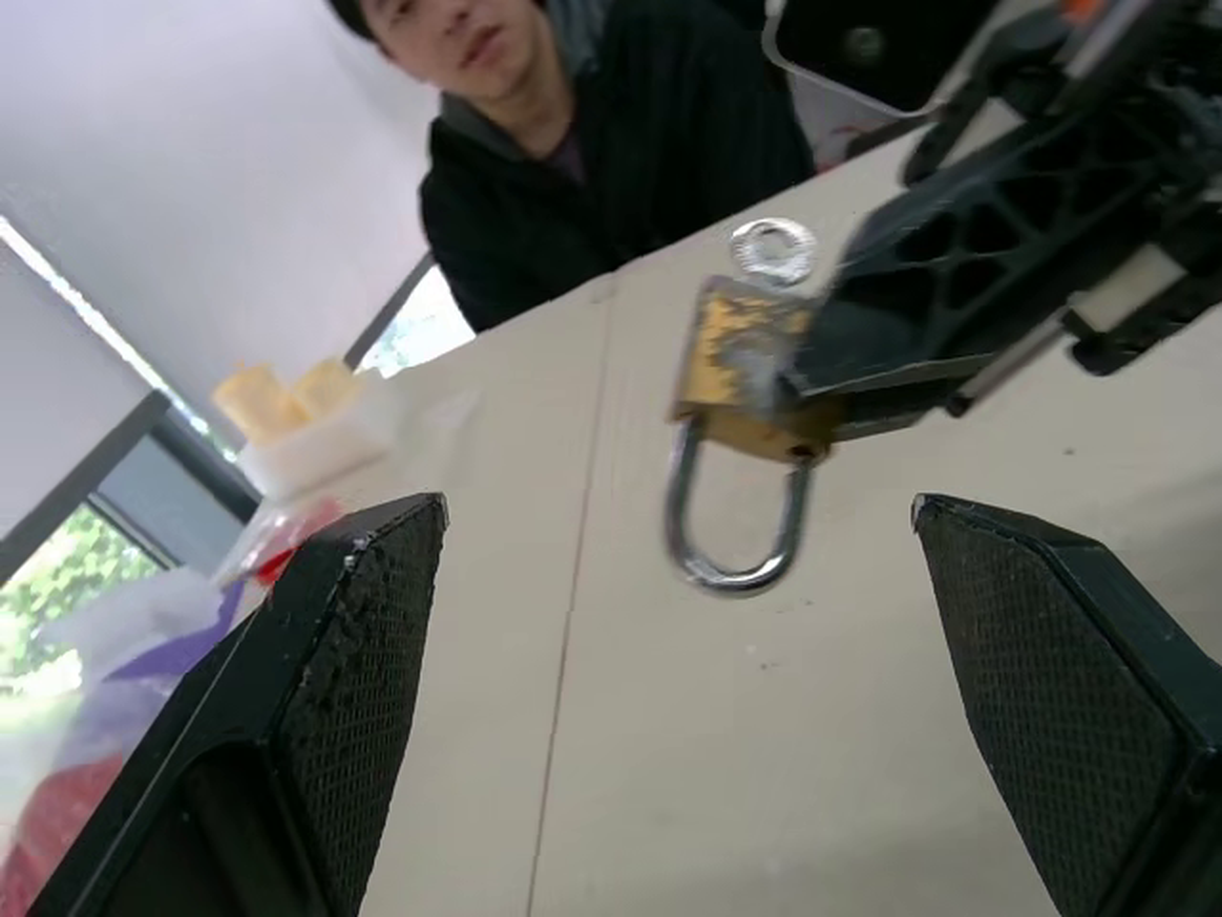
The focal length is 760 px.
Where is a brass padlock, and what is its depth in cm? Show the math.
Pixel: (749, 329)
Endpoints: (681, 425), (821, 460)
Apparent size = sqrt((821 - 681)**2 + (460 - 425)**2) = 144 px
Physical size ~ 2.0 cm
Distance = focal length * physical size / apparent size = 760 * 2.0 / 144 = 10.6 cm
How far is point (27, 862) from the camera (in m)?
0.33
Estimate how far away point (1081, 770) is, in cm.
6.8
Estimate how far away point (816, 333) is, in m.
0.10
